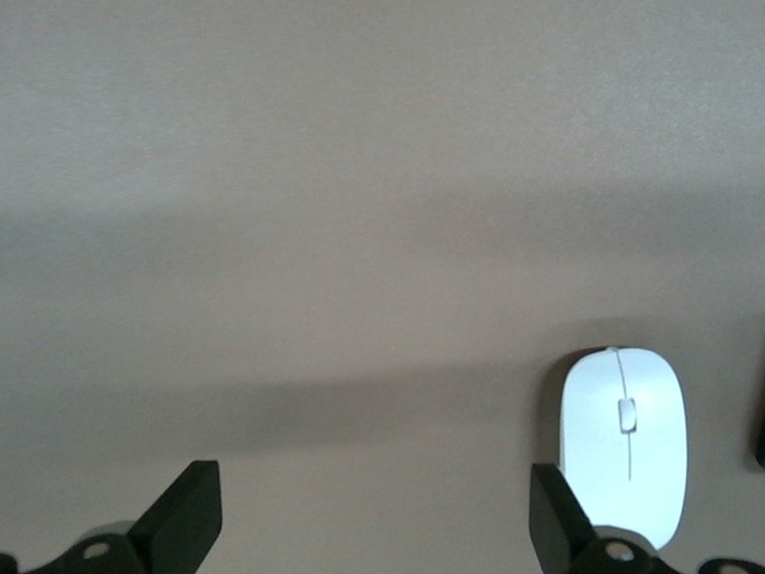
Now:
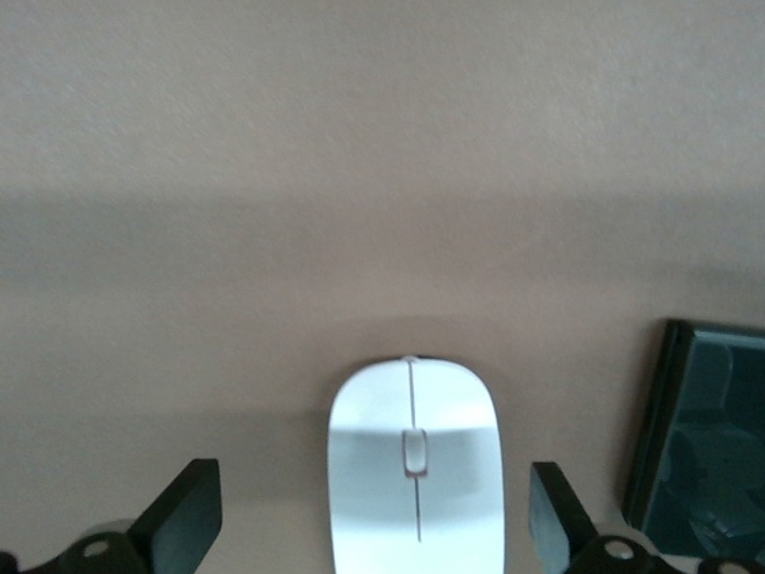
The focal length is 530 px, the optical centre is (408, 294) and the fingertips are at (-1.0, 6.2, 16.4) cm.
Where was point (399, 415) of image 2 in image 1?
[614, 389]
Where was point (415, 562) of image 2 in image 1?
[628, 494]
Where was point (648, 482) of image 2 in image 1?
out of view
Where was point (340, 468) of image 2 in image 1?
[573, 428]
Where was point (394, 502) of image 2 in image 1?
[613, 452]
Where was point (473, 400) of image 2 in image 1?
[664, 377]
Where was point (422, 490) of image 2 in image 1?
[633, 443]
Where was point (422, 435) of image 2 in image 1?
[632, 403]
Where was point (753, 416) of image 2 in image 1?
out of view
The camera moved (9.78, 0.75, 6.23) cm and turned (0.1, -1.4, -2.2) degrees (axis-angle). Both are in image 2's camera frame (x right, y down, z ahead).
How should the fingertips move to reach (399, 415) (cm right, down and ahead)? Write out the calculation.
Same point in image 1: (614, 389)
Lens distortion: small
Corrected for the turn = (614, 389) rotated by (-0.1, 1.4, 2.2) degrees = (625, 399)
Disparity in x = 625 - 399 = 226 px
Pixels from centre = 625 - 408 = 217 px
Depth = (focal length × move right - pixels from centre × move ahead) / disparity = (530 × 9.78 - 217 × 6.23) / 226 = (5183.4 - 1351.91) / 226 = 3831.49 / 226 = 17.0 cm
Right of the camera = (x - centre x) × depth / focal length = (399 - 408) × 17.0 / 530 = -0.3 cm
Down from the camera = (y - centre y) × depth / focal length = (415 - 294) × 17.0 / 530 = 3.9 cm
Offset = (right, down, depth) - fingertips = (-0.3, 3.9, 17.0) - (-1.0, 6.2, 16.4) = (0.7, -2.3, 0.6) cm
Between the fingers? no
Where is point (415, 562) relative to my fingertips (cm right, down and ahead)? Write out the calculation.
Same point in image 1: (628, 494)
Lens distortion: small
Corrected for the turn = (628, 494) rotated by (-0.1, 1.4, 2.2) degrees = (636, 506)
Disparity in x = 636 - 415 = 221 px
Pixels from centre = 636 - 408 = 228 px
Depth = (focal length × move right - pixels from centre × move ahead) / disparity = (530 × 9.78 - 228 × 6.23) / 221 = (5183.4 - 1420.44) / 221 = 3762.96 / 221 = 17.0 cm
Right of the camera = (x - centre x) × depth / focal length = (415 - 408) × 17.0 / 530 = 0.2 cm
Down from the camera = (y - centre y) × depth / focal length = (562 - 294) × 17.0 / 530 = 8.6 cm
Offset = (right, down, depth) - fingertips = (0.2, 8.6, 17.0) - (-1.0, 6.2, 16.4) = (1.2, 2.4, 0.6) cm
Between the fingers? no
